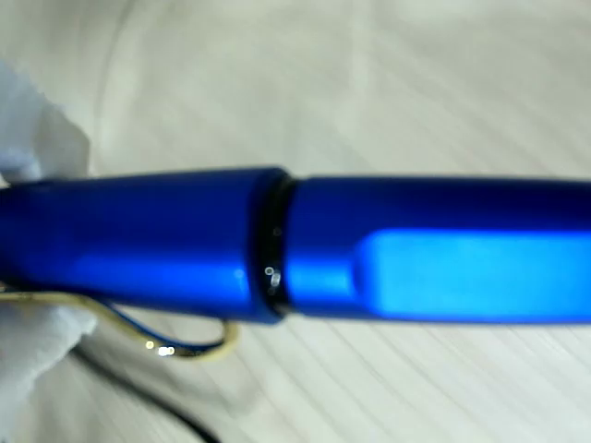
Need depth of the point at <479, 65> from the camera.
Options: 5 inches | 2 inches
5 inches
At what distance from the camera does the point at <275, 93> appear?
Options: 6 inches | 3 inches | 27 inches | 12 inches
6 inches
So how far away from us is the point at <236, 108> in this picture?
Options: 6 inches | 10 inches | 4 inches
6 inches
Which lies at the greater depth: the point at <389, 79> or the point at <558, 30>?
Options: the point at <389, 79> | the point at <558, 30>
the point at <389, 79>
